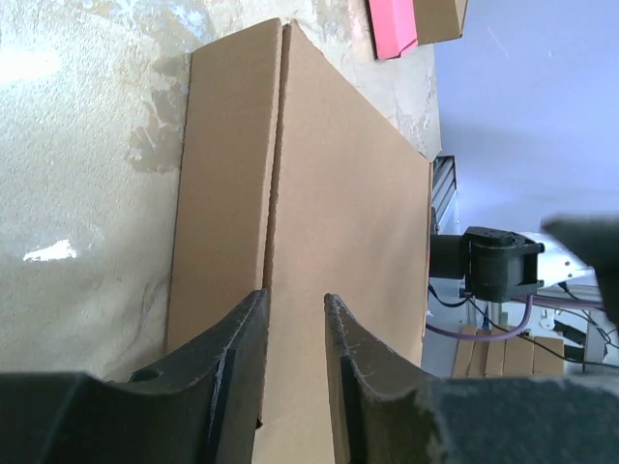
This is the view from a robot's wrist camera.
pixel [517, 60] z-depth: 61.7 cm
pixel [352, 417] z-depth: 4.8 cm
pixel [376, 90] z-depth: 42.1 cm
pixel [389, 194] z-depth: 28.7 cm
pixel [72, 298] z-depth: 15.4 cm
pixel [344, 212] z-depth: 22.3 cm
